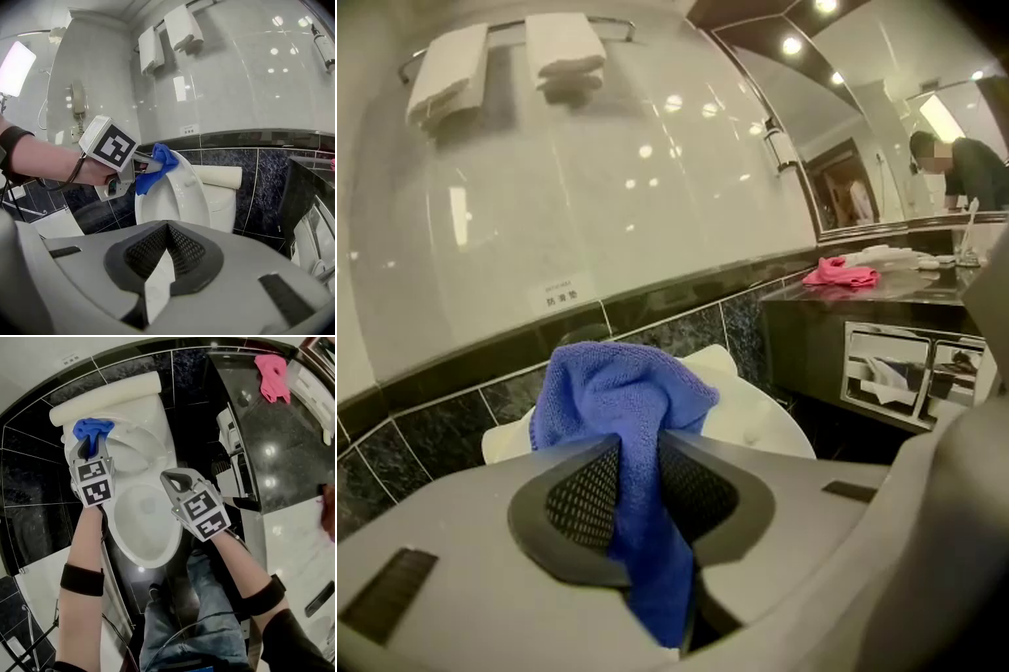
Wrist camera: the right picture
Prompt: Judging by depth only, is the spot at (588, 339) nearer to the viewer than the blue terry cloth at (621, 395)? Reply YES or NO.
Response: NO

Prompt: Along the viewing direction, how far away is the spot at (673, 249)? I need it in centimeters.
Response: About 34.1 cm from the camera.

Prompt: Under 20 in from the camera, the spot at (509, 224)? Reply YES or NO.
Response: YES

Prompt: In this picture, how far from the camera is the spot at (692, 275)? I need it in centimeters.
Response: Roughly 36.6 cm.

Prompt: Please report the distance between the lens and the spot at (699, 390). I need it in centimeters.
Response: It's 11.7 cm away.

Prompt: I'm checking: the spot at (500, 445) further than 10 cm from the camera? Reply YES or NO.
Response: YES

